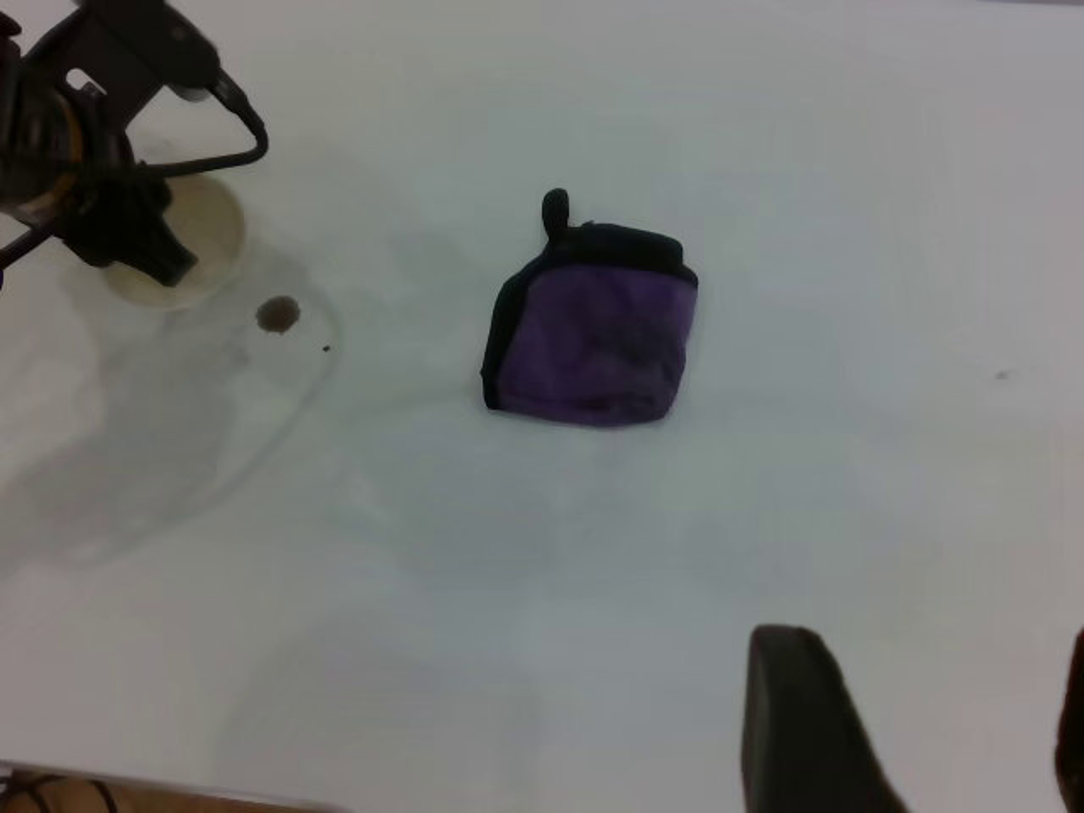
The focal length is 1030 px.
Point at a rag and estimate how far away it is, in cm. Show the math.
Location: (591, 339)
Edges: (498, 293), (689, 334)
Span in the image = √((689 - 498)² + (334 - 293)²) = 195 px
Actual span ≈ 10.8 cm
Depth = focal length · actual span / span in the image = 1030 · 10.8 / 195 = 57.0 cm
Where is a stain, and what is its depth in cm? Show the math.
Location: (278, 314)
Edges: (263, 329), (294, 298)
Span in the image = √((294 - 263)² + (329 - 298)²) = 44 px
Actual span ≈ 2.6 cm
Depth = focal length · actual span / span in the image = 1030 · 2.6 / 44 = 60.9 cm
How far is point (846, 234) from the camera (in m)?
0.596
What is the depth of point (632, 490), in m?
0.519
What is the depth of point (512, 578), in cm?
49.8
